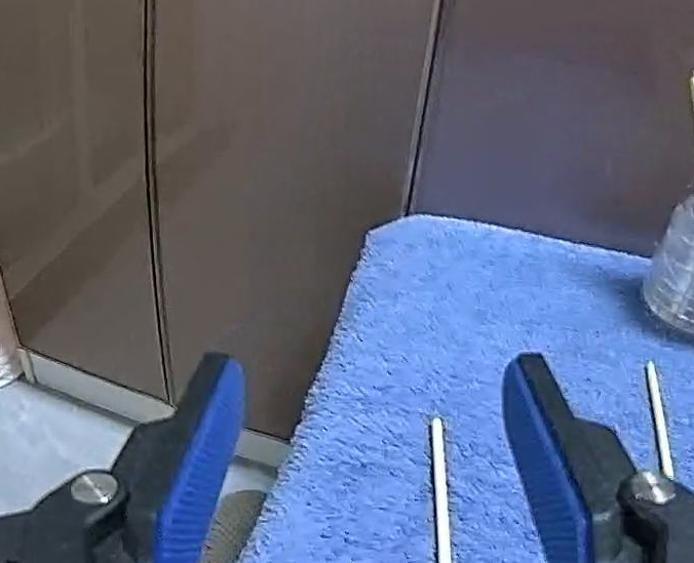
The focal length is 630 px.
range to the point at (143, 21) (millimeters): 505
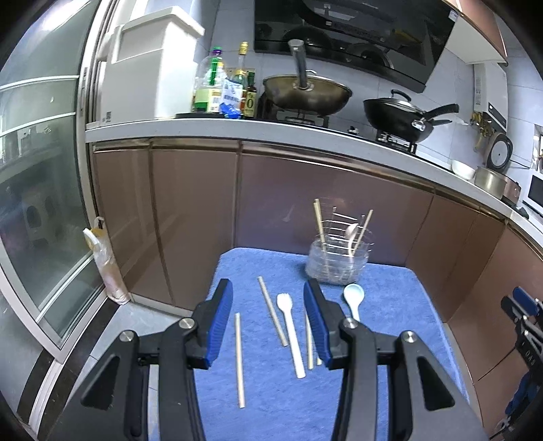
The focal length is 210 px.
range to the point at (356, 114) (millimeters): 857
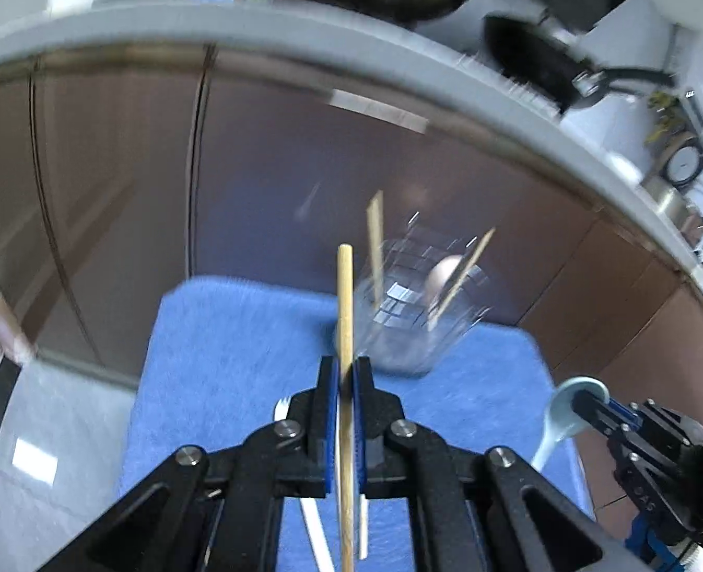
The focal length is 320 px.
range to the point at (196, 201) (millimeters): 330
